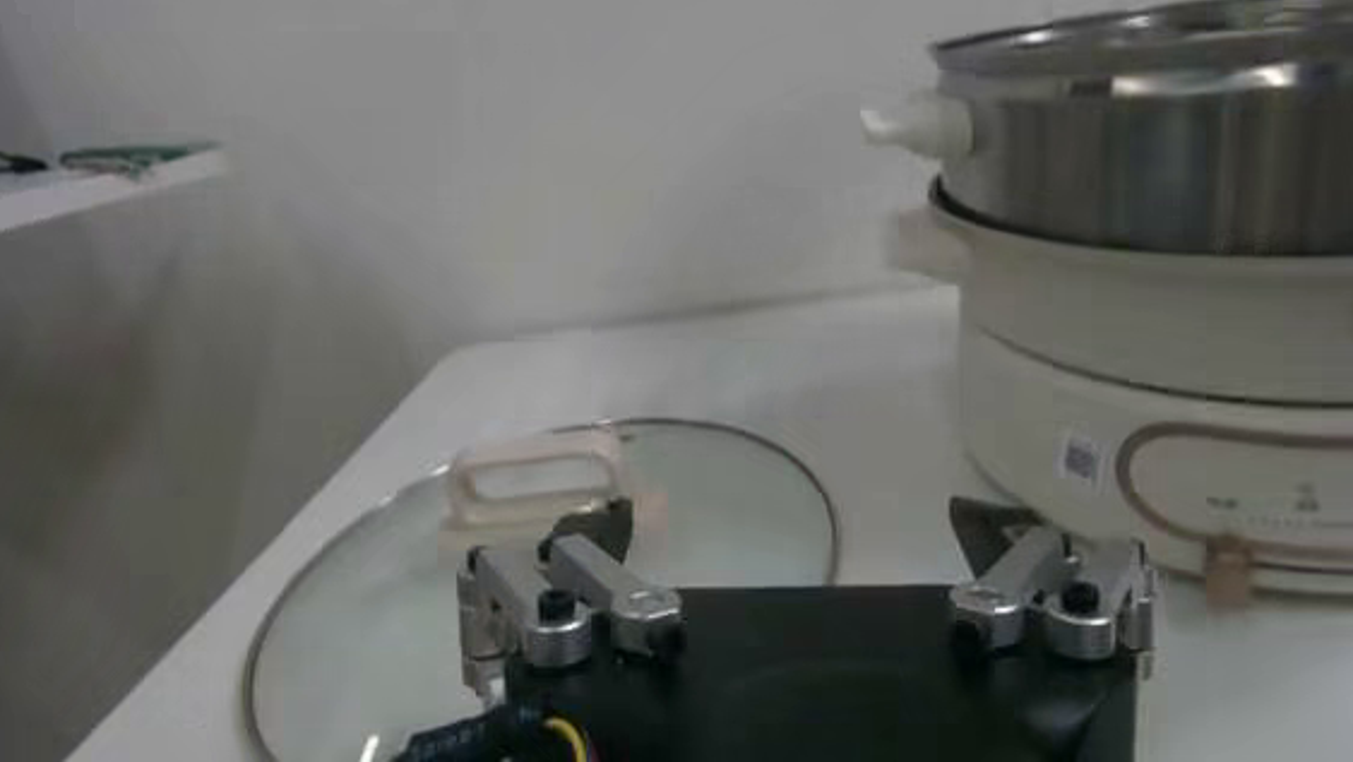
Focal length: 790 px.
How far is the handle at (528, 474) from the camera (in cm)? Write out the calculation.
Physical span ≈ 4.4 cm
Endpoints: (521, 438), (539, 523)
Apparent span = sqrt((539 - 521)^2 + (523 - 438)^2) = 87 px
Depth = focal length * physical span / apparent span = 790 * 4.4 / 87 = 40.0 cm
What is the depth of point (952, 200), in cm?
38.4
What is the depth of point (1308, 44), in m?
0.24
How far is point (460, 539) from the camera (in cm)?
39.7
